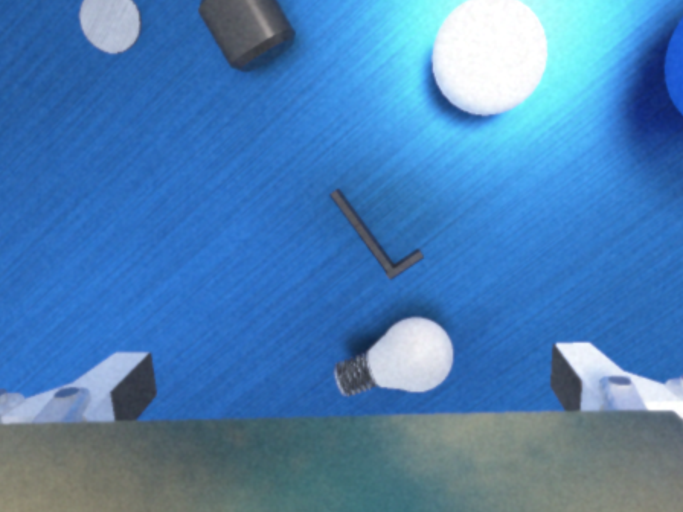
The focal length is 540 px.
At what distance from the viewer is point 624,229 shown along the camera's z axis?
22.9cm

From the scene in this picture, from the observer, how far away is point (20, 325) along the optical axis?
0.28m

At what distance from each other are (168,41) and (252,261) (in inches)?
4.00

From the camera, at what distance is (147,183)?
10.06 inches

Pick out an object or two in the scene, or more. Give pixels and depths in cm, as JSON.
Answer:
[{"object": "coin", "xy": [110, 20], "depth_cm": 23.8}, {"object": "charger", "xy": [246, 23], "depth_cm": 21.0}, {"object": "hex key", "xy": [371, 240], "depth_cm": 24.2}, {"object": "ball", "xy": [490, 54], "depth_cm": 18.1}, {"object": "bulb", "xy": [400, 360], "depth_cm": 22.6}]

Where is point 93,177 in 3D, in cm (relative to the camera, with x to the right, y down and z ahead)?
(-11.3, -3.6, 25.8)

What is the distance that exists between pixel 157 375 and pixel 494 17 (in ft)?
0.74

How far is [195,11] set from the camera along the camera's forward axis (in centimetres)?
23.4

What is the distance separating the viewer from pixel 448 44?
18.9 centimetres

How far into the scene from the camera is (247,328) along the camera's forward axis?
26.6 cm

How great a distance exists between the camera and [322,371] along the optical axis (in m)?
0.27

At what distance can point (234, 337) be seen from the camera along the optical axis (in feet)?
0.88

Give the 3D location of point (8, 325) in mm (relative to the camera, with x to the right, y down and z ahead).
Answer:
(-165, 35, 284)

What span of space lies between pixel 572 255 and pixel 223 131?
16.6cm

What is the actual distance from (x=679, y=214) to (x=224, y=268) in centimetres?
20.7
